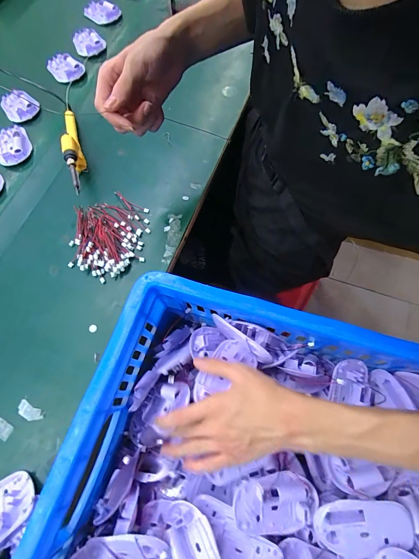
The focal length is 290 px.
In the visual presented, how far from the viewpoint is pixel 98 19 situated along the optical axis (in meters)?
0.633

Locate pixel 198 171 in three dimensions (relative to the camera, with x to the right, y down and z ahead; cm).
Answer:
(-1.9, -18.3, 48.7)

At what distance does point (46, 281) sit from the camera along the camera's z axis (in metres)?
0.419

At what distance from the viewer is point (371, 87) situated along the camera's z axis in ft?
0.637

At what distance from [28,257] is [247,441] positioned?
39.5 cm

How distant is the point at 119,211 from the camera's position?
1.521ft

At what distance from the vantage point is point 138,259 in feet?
1.420

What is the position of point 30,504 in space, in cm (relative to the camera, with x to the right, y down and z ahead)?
(-19.6, 24.7, 31.5)

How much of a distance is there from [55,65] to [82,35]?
0.318 ft

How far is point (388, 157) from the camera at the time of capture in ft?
0.737

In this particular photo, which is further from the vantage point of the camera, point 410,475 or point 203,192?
point 203,192

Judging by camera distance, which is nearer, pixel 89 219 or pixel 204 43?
pixel 204 43

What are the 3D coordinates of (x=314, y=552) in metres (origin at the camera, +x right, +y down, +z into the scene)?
(0.117, 0.304, 0.320)

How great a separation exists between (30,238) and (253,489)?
0.464 metres

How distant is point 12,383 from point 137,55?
418 millimetres

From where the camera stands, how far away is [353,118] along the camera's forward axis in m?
0.229

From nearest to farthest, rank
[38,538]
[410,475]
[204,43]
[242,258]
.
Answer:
[38,538]
[410,475]
[204,43]
[242,258]

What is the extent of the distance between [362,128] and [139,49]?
0.242 m

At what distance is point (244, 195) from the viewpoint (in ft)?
1.765

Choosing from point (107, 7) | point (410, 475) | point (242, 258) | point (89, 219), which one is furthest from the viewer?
point (107, 7)

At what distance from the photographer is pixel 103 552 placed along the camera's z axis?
0.315 meters

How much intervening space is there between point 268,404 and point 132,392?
188 mm

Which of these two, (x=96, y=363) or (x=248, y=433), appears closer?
(x=248, y=433)
